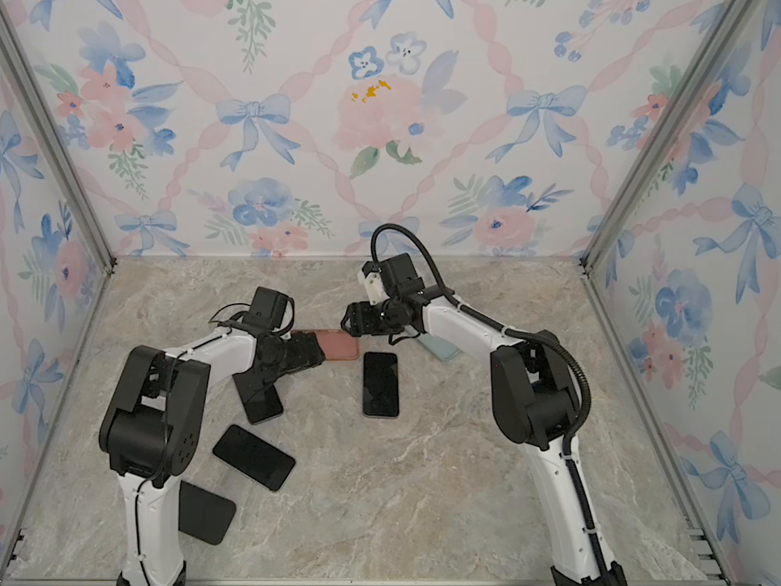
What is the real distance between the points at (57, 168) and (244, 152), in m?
0.378
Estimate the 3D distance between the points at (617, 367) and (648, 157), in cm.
43.2
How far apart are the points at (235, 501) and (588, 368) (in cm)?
75.1
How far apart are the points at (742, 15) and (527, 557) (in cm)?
93.4
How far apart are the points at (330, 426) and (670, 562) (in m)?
0.594
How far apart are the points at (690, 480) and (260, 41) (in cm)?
111.8
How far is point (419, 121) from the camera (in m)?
0.999
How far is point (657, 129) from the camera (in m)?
0.988
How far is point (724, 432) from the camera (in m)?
0.861
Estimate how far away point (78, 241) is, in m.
1.156
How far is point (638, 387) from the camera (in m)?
1.066
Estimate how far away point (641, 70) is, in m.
0.913
